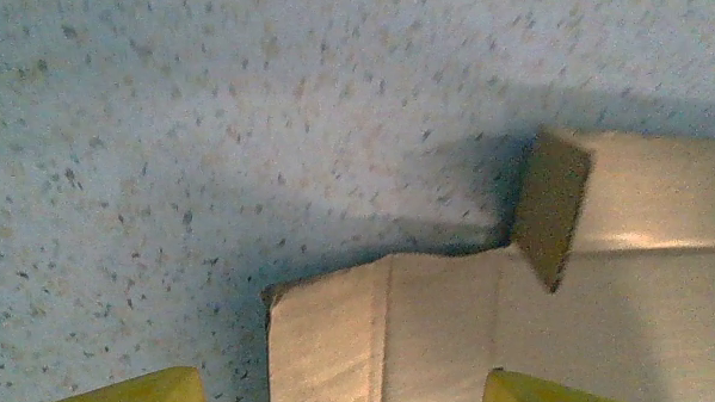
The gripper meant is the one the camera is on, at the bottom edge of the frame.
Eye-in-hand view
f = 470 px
**How far the fingers are from the paper box near (431, 356)? Round it.**
Roughly 10 cm

